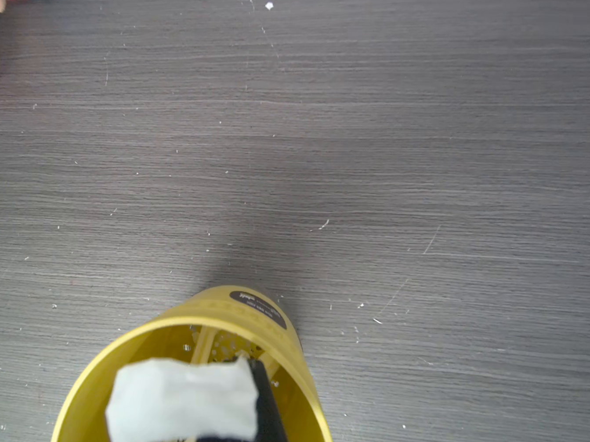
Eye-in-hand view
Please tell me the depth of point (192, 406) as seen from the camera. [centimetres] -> Looks like 6.4 cm.
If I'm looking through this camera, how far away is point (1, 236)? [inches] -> It's about 10.0 in away.
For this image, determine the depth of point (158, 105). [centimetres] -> It's roughly 27.3 cm from the lens.
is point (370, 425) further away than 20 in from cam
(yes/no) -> No.
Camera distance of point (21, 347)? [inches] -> It's 9.8 in away.
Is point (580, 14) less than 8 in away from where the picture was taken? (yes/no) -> No.
